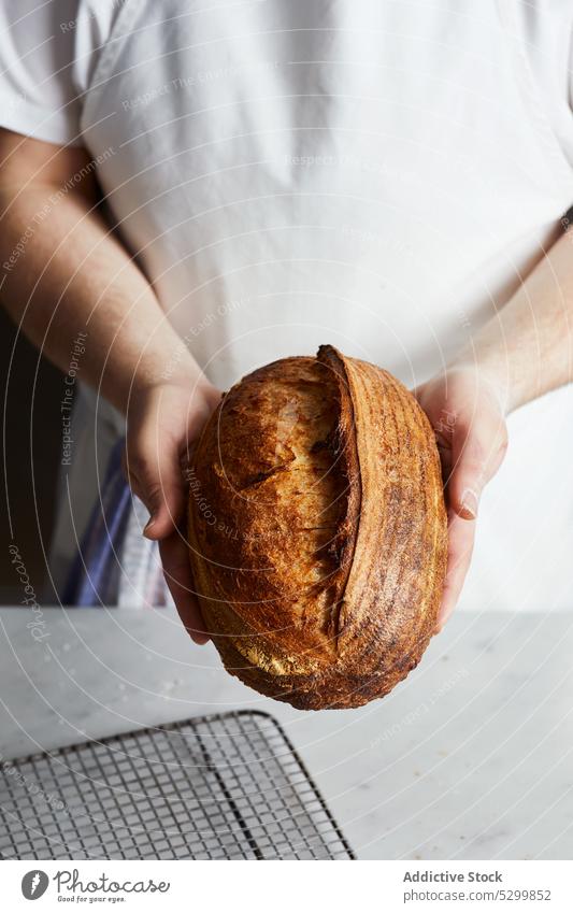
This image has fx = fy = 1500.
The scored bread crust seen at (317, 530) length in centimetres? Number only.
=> 21.2
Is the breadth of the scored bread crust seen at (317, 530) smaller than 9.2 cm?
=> nope
